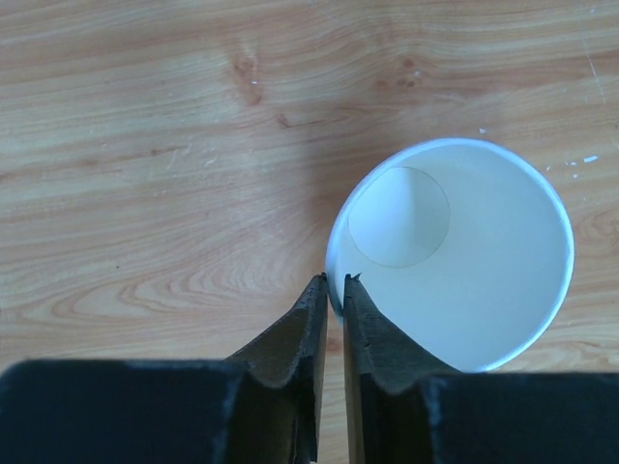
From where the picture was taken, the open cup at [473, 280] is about 18cm away.
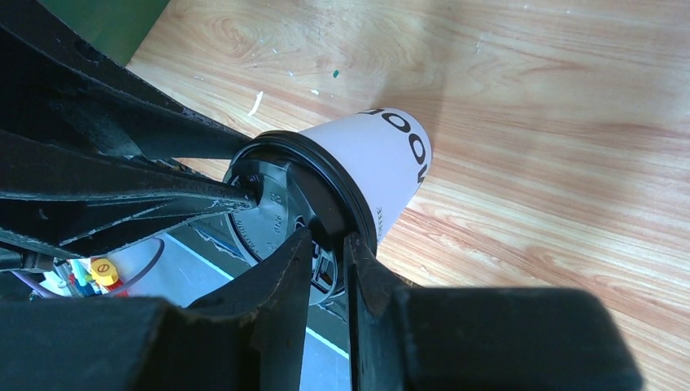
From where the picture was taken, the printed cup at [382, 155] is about 18cm away.
